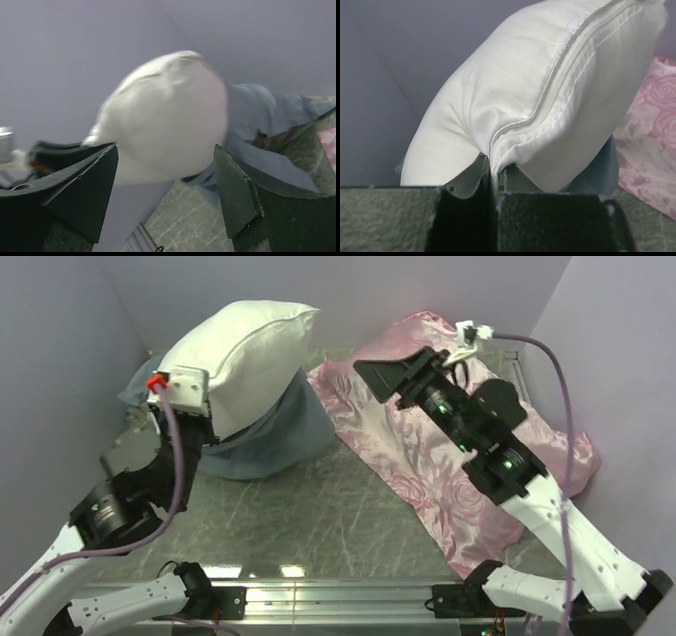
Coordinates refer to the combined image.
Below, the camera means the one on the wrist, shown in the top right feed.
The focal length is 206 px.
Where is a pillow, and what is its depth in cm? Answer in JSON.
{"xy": [497, 99], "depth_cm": 13.6}
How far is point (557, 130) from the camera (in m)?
0.12
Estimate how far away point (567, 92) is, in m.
0.13
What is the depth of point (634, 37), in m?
0.16
